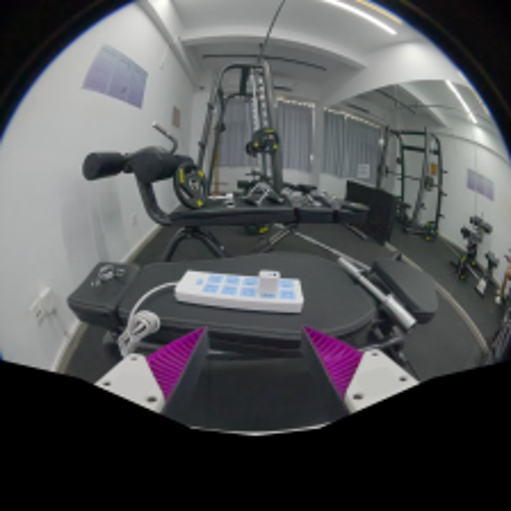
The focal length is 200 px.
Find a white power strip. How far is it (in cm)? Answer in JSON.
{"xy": [199, 288], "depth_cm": 45.4}
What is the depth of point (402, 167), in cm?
368.3
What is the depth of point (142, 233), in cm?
181.1
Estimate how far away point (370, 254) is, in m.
2.006
